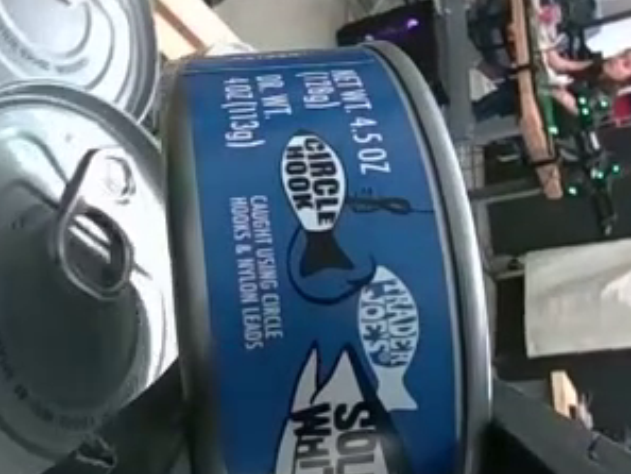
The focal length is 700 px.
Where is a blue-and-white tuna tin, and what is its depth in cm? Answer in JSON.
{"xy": [321, 228], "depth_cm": 7.9}
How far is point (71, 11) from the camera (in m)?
0.19
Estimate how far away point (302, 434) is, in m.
0.08
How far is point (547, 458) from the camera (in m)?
0.07
